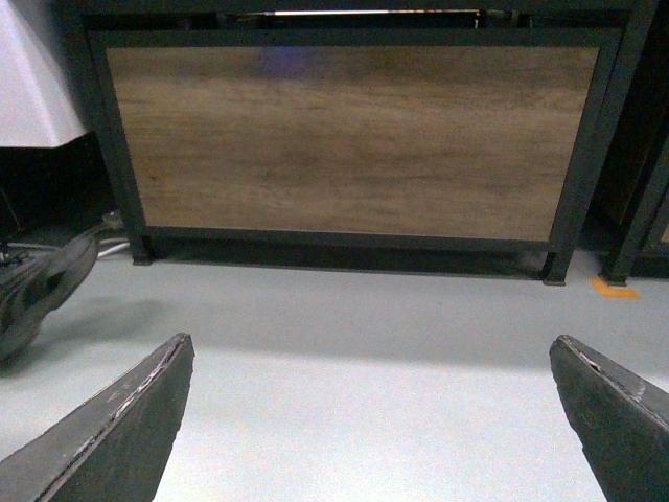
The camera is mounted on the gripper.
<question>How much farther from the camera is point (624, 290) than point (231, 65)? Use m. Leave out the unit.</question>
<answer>0.140</answer>
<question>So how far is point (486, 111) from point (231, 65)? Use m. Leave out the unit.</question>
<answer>0.509</answer>
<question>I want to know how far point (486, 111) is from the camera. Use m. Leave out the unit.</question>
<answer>0.816</answer>
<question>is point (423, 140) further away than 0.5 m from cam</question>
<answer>yes</answer>
